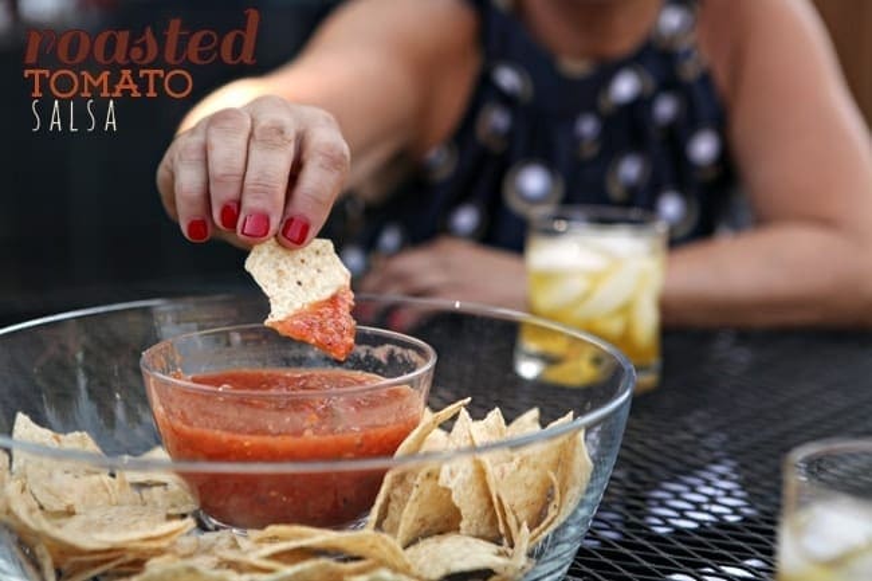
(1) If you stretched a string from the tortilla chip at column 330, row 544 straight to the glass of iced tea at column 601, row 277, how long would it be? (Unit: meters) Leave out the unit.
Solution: 0.518
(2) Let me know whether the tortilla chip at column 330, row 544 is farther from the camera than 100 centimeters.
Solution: nope
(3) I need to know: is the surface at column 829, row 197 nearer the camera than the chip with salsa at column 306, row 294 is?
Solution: nope
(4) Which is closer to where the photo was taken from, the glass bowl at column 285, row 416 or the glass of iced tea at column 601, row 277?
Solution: glass bowl
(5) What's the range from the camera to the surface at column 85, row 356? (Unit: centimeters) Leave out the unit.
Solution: 82.4
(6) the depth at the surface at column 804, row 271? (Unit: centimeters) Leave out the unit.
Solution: 135.5
